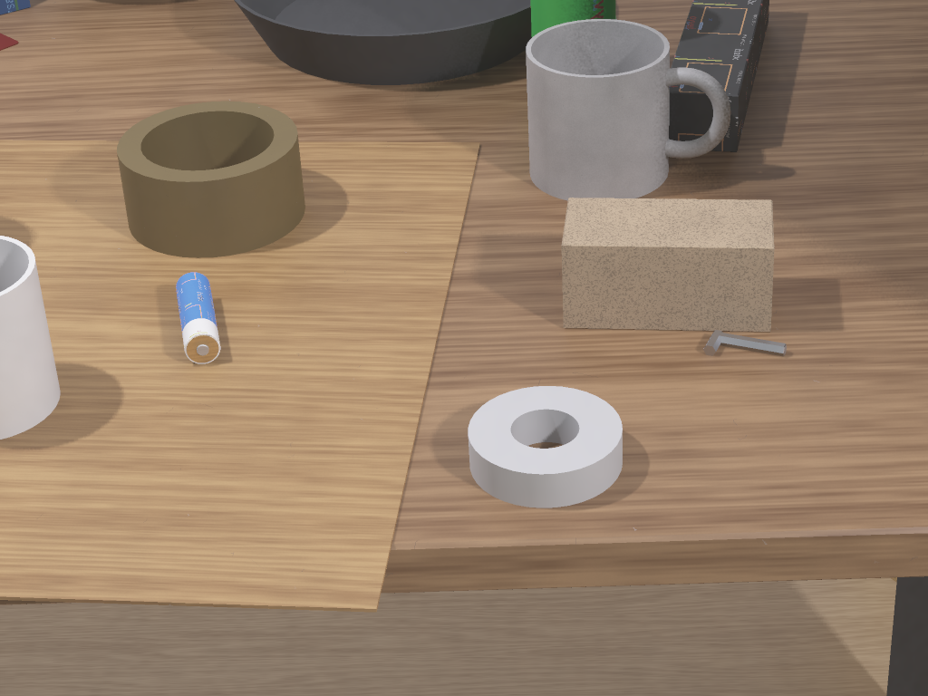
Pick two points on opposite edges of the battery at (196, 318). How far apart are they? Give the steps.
Physical span ≈ 1.8 cm
Edge pixels: (180, 321), (215, 315)
Span in the image = √((215 - 180)² + (321 - 315)²) = 36 px
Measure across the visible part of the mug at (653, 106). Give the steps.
Physical span ≈ 11.5 cm
Edge pixels: (527, 111), (728, 104)
Span in the image = √((728 - 527)² + (111 - 104)²) = 201 px
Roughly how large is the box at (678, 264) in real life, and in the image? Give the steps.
Physical span ≈ 10.6 cm
Edge pixels: (562, 263), (773, 266)
Span in the image = √((773 - 562)² + (266 - 263)²) = 211 px
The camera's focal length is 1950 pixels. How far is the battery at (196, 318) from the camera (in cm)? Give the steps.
Depth = focal length · physical span / span in the image = 1950 · 1.8 / 36 = 97.5 cm
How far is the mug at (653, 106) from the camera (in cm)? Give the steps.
Depth = focal length · physical span / span in the image = 1950 · 11.5 / 201 = 111.6 cm
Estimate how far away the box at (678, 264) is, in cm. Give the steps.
Depth = focal length · physical span / span in the image = 1950 · 10.6 / 211 = 98.0 cm
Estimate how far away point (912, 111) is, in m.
1.21
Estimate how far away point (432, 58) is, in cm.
126.3
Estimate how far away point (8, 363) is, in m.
0.94
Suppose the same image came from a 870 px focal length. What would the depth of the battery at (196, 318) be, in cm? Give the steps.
Depth = focal length · physical span / span in the image = 870 · 1.8 / 36 = 43.5 cm
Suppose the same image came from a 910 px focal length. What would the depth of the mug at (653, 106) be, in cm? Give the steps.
Depth = focal length · physical span / span in the image = 910 · 11.5 / 201 = 52.1 cm
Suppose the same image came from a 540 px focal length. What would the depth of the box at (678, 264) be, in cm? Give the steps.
Depth = focal length · physical span / span in the image = 540 · 10.6 / 211 = 27.1 cm
